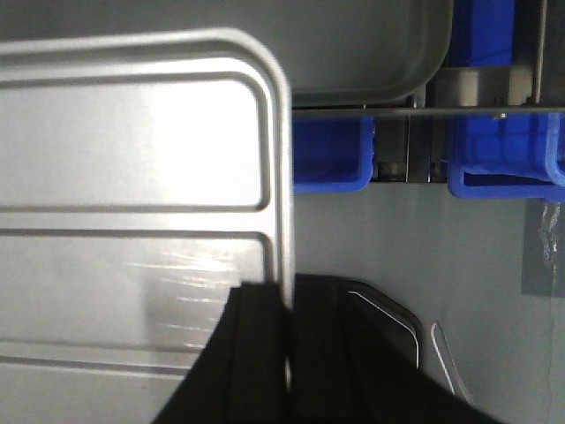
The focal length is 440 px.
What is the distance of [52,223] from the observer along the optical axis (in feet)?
0.517

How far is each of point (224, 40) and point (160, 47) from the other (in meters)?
0.021

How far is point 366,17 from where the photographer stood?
238 millimetres

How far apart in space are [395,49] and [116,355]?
0.657 ft

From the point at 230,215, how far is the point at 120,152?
0.043 metres

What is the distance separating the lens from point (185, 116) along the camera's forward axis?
0.471ft

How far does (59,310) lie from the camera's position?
16.2 centimetres

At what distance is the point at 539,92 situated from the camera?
241 mm

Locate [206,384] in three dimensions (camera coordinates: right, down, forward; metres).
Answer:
(-0.013, 0.033, 0.077)

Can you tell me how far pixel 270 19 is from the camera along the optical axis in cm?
25.0

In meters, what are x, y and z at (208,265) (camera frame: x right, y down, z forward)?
(-0.025, 0.023, 0.150)

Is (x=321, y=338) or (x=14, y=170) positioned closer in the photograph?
(x=321, y=338)

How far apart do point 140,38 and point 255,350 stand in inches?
3.93

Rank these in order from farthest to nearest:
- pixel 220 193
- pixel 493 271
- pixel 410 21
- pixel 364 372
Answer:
1. pixel 493 271
2. pixel 410 21
3. pixel 220 193
4. pixel 364 372

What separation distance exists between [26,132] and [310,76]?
14.9 cm

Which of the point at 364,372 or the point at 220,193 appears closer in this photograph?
the point at 364,372

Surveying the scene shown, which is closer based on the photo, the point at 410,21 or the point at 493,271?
the point at 410,21

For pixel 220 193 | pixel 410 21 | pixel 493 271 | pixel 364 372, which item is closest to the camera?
pixel 364 372

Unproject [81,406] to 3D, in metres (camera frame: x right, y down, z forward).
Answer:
(-0.077, 0.080, 0.170)

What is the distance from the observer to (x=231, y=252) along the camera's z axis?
146 mm

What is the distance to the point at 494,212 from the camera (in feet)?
3.093

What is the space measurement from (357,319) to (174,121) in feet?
0.287

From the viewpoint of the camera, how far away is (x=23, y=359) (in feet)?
0.556
